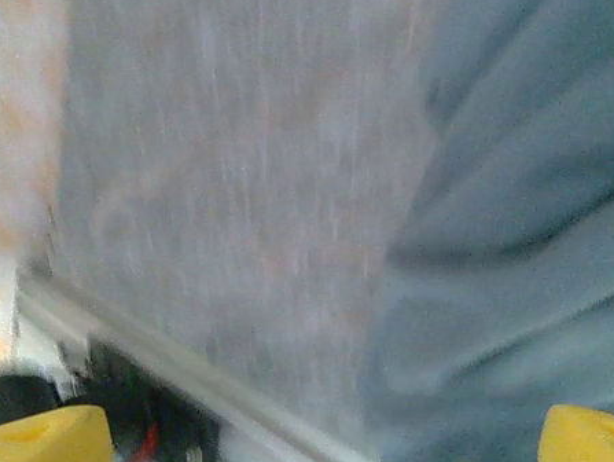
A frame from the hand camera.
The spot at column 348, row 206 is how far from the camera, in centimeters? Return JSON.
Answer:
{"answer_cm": 32.2}
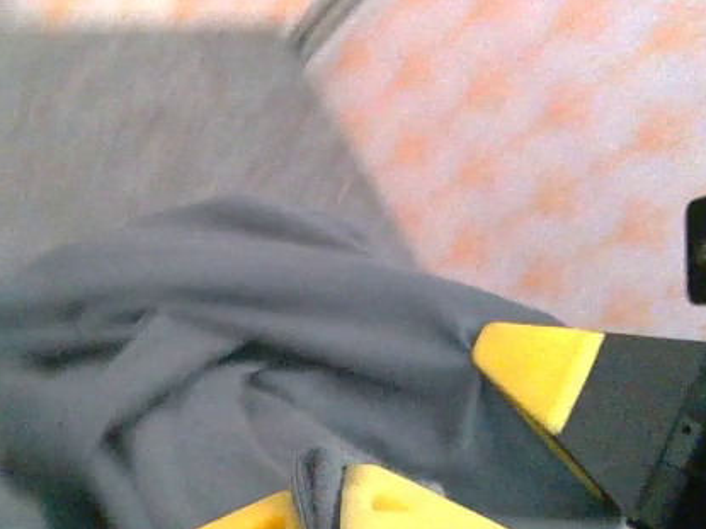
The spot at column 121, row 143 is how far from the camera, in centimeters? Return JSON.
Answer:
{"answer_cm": 58.8}
